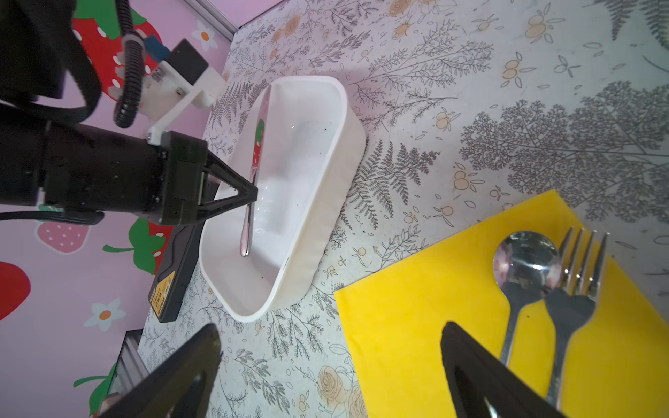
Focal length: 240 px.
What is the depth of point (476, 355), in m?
0.07
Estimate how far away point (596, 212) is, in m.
0.15
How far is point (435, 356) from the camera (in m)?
0.18
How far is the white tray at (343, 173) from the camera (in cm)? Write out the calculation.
Actual size ≈ 24.1 cm
Edges: (232, 317), (328, 76)
Size in the image = √((328 - 232)² + (317 - 76)²) = 259 px
Distance = focal length · actual size / size in the image = 240 · 24.1 / 259 = 22.3 cm
